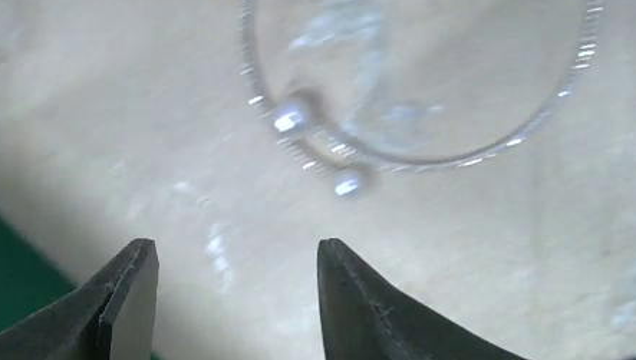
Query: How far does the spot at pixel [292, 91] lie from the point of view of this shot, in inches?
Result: 8.9 in
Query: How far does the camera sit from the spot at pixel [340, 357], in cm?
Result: 11.6 cm
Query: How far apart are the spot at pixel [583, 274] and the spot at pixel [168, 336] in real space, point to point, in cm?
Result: 16.3 cm
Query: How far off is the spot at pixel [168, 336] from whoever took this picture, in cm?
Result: 26.3 cm
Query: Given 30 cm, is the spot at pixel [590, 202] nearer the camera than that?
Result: yes
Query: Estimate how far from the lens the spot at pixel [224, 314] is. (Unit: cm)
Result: 25.5 cm
